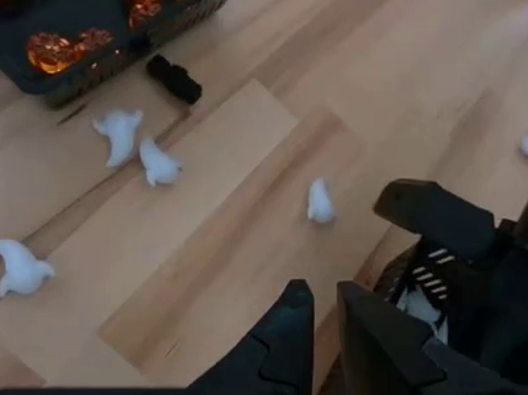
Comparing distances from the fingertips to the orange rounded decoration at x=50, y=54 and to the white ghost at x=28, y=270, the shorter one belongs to the white ghost.
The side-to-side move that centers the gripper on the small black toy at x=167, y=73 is 0.083 metres left.
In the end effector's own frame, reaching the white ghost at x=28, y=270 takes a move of 0.135 metres left, 0.031 metres down and 0.083 metres forward.
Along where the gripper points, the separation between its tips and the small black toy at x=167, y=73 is 0.164 metres.
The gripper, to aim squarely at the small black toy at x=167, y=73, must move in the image up.
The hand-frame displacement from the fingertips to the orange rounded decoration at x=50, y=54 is 0.138 metres left, 0.066 metres up and 0.143 metres forward.
